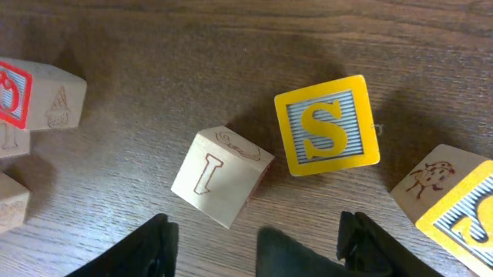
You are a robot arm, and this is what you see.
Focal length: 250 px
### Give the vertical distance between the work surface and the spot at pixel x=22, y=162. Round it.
Its height is 0 inches.

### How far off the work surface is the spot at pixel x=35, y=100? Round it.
It's 1 inch up.

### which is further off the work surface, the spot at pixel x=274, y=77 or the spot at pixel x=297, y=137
It's the spot at pixel x=297, y=137.

